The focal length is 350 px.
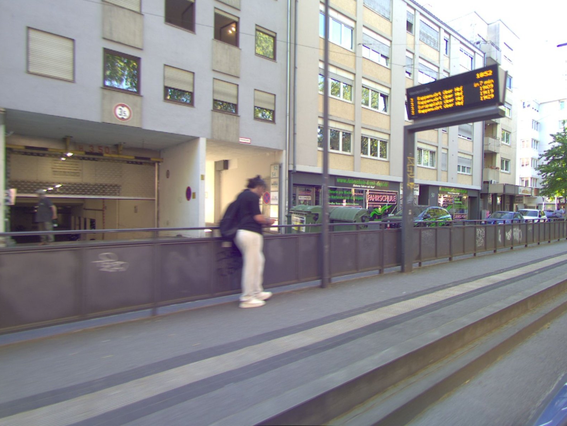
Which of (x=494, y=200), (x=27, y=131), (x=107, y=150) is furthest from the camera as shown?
(x=494, y=200)

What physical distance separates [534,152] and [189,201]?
5273cm

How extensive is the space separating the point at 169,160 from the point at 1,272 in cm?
1389

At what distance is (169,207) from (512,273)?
13988 millimetres

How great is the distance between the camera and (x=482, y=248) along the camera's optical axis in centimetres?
955

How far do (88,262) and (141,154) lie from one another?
1457 cm

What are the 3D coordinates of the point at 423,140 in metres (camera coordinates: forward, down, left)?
(24.30, -4.87, -9.80)

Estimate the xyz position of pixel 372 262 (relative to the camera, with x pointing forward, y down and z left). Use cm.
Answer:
(648, 87, -166)

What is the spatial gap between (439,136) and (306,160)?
538 inches

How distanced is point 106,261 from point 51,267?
45cm

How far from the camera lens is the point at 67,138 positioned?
15005 mm

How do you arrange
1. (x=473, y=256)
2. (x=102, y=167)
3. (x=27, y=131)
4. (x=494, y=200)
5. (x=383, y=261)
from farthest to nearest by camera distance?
(x=494, y=200)
(x=102, y=167)
(x=27, y=131)
(x=473, y=256)
(x=383, y=261)

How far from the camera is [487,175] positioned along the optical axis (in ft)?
101

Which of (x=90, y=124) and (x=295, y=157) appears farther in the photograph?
(x=295, y=157)

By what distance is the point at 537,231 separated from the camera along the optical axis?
12554 millimetres

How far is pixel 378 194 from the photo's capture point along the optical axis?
837 inches

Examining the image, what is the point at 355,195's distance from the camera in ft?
79.6

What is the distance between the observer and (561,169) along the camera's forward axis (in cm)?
3324

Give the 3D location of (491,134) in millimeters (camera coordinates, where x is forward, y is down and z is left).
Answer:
(33024, -7214, -19939)

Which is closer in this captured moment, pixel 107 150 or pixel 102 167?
pixel 107 150

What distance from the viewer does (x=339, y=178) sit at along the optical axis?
1905 centimetres

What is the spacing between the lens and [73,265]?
349 centimetres
